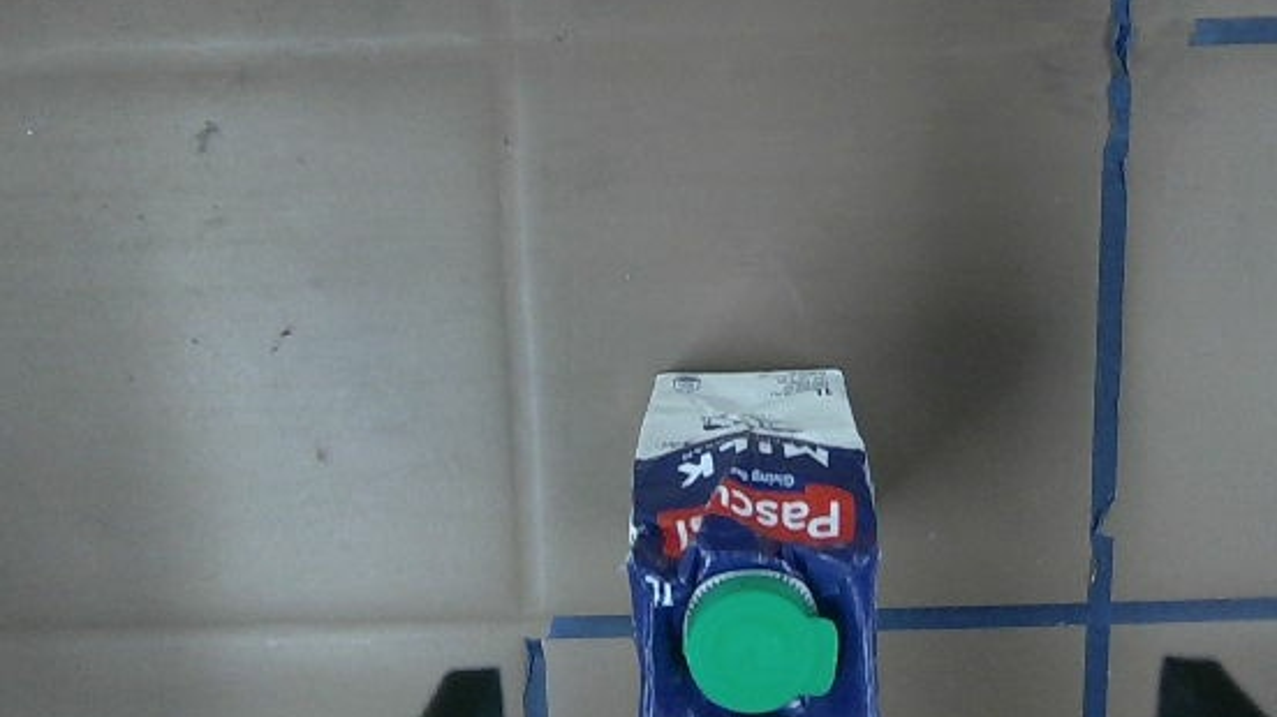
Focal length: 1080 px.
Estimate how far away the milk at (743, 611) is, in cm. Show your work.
True span: about 5.5 cm
Edges: (635, 611), (873, 611)
Span in pixels = 873 - 635 = 238 px
Depth = focal length * true span / span in pixels = 1080 * 5.5 / 238 = 25.0 cm
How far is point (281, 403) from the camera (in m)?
0.431
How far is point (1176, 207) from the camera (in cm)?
41.7
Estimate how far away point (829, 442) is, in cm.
32.0
